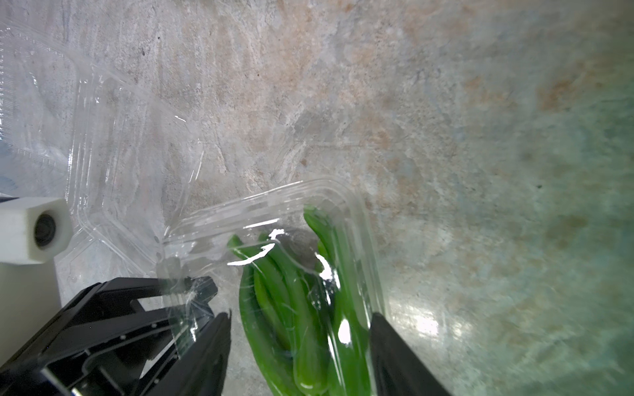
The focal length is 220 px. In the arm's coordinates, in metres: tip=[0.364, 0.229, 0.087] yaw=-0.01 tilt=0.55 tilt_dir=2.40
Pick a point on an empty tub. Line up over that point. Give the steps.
Empty tub: at (103, 144)
Spot straight below the gripper: (349, 262)
Offset right in the picture ≈ -0.308 m
Offset up in the picture ≈ 0.092 m
Picture right, in the arm's axes = (cos(yaw), sin(yaw)) = (cos(-0.01), sin(-0.01)) = (1.000, -0.010)
Picture up, in the arm's axes = (-sin(yaw), cos(yaw)) = (0.010, 1.000)
Move = offset right * picture right + offset up * picture up = -0.308 * (1.000, -0.010) + 0.092 * (0.010, 1.000) = (-0.307, 0.095) m
Target = tip + move = (0.364, 0.229) + (-0.307, 0.095) = (0.057, 0.324) m
Length of the move = sqrt((-0.307)^2 + 0.095^2) = 0.321 m
Lined up before moving (within 0.02 m)? 0.321 >= 0.02, so no
